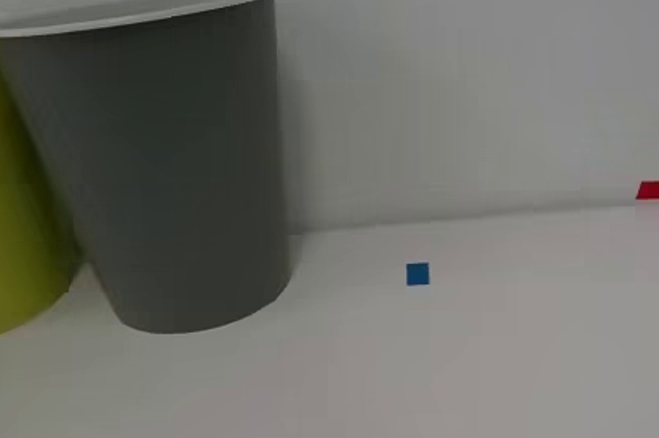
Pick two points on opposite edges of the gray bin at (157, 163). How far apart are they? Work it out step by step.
Physical size: about 28.1 cm
Opposite edges: (123, 6), (174, 333)
Size in the image = sqrt((174 - 123)^2 + (333 - 6)^2) = 331 px
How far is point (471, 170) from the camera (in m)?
0.601
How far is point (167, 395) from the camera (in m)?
0.426
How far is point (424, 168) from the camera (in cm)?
60.1
